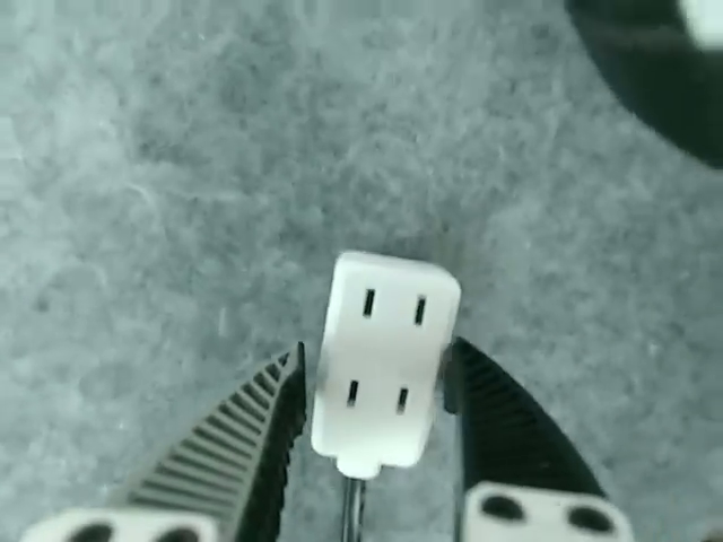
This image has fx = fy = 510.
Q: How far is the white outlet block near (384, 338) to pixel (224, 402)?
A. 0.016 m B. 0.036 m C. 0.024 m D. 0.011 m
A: B
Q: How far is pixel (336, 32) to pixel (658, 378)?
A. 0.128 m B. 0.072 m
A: A
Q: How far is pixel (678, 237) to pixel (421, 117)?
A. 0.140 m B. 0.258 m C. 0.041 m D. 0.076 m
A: D
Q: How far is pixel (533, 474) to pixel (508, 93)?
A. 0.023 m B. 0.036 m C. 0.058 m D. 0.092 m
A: D
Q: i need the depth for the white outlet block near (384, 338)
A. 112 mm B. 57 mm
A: A
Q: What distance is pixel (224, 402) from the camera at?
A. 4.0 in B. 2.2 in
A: A
